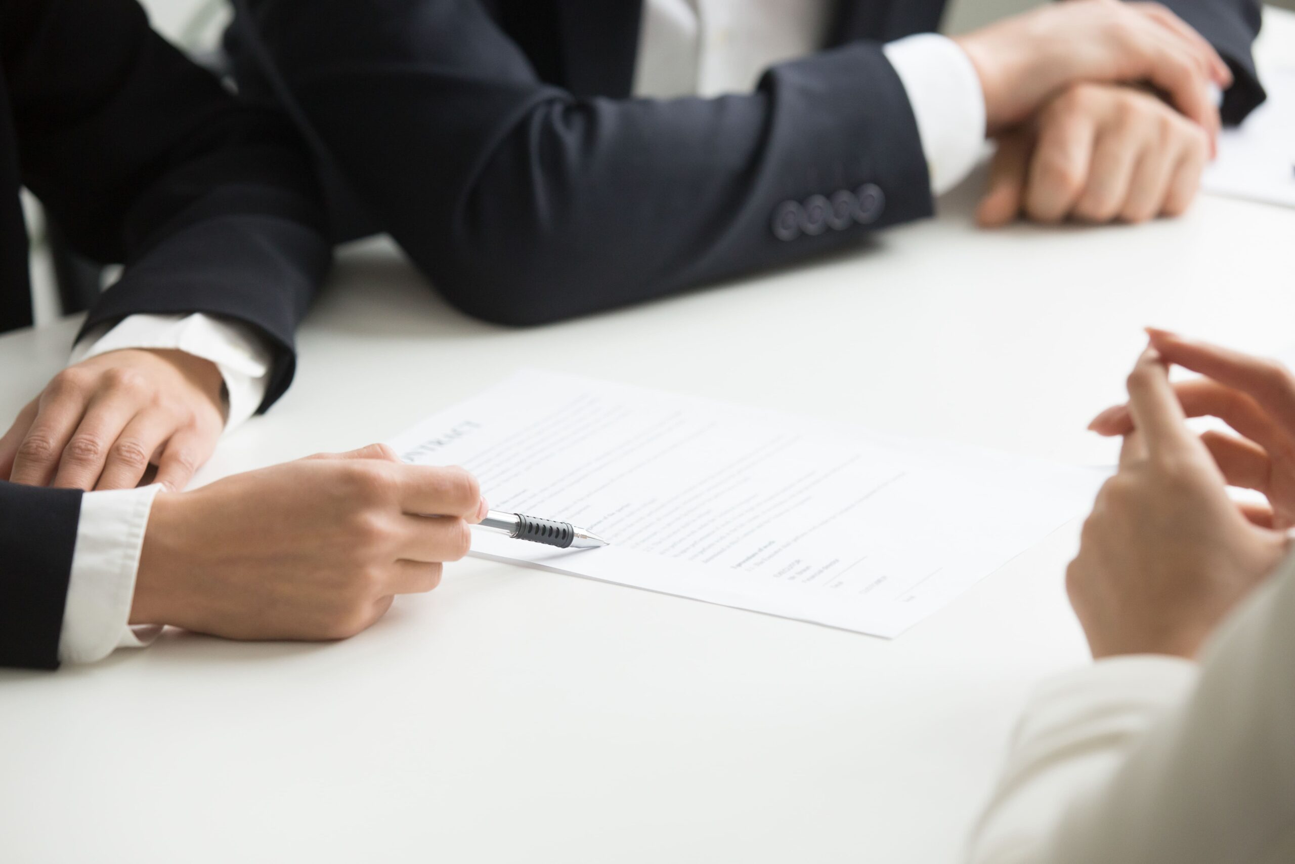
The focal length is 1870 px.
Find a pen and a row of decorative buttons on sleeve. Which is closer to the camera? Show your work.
Pen: at (542, 531), depth ≈ 73.3 cm
Row of decorative buttons on sleeve: at (829, 212), depth ≈ 102.0 cm
Depths: 73.3 < 102.0
Closer to the camera: pen
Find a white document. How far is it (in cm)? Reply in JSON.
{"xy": [745, 501], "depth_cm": 77.5}
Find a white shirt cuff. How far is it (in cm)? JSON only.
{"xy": [198, 342], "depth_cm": 85.2}
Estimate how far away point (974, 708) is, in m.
0.66
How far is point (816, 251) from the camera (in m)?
1.05
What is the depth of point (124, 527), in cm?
70.5
